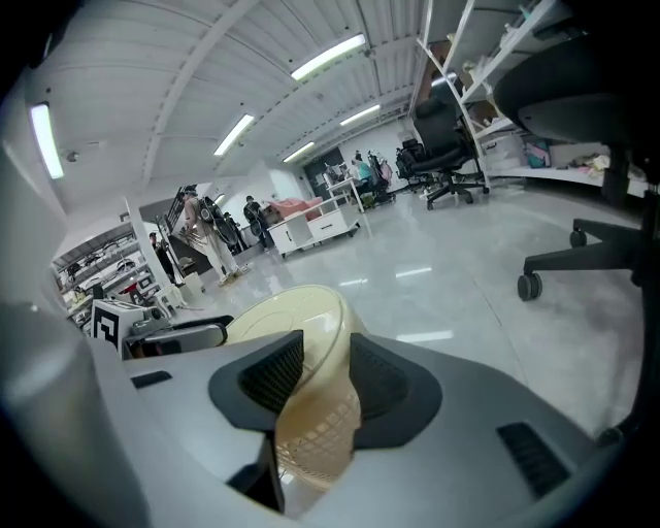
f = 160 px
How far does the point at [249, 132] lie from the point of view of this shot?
287.7 cm
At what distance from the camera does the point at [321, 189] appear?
567.8 cm
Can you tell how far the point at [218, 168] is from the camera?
358.9 cm
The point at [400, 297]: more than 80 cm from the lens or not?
no
